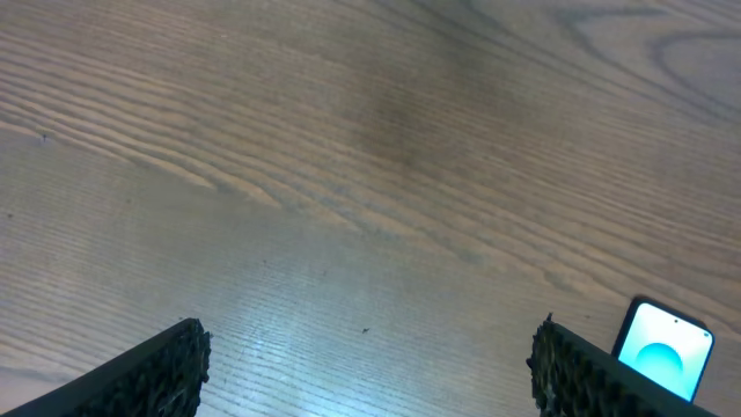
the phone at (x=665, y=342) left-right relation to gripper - Right
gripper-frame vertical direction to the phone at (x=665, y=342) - Down
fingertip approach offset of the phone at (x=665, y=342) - 6.7 inches
